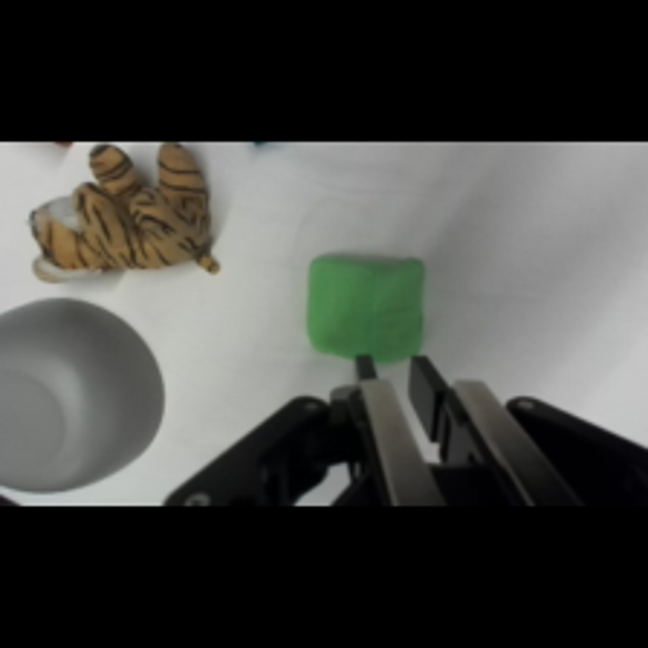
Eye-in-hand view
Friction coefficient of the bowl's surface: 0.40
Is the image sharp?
No, the image is somewhat blurry.
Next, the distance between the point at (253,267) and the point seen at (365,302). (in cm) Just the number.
10.4
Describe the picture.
A black robotic gripper reaches toward a green, squarish object on a white surface, with a tiger-striped plush toy and a gray bowl to the left.
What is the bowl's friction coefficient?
The bowl's friction coefficient is 0.40.
